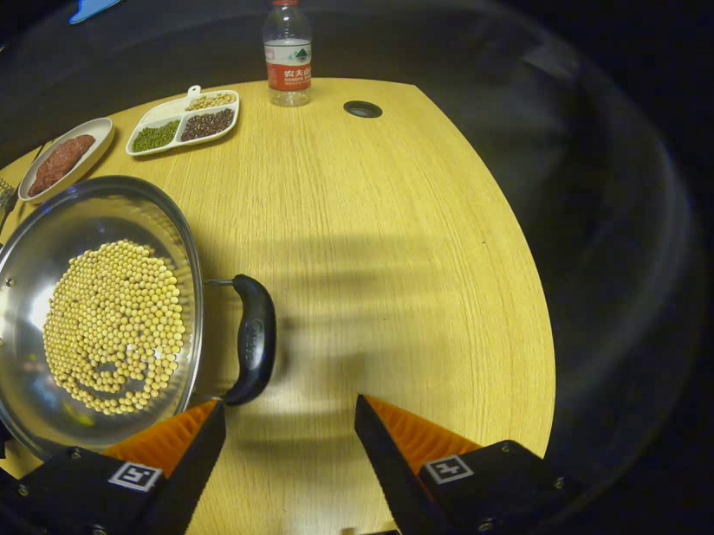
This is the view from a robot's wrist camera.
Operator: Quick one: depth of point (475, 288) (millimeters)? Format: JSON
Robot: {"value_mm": 262}
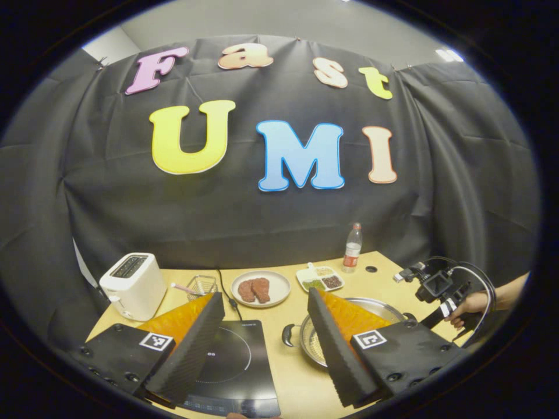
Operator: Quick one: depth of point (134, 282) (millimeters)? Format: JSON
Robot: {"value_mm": 386}
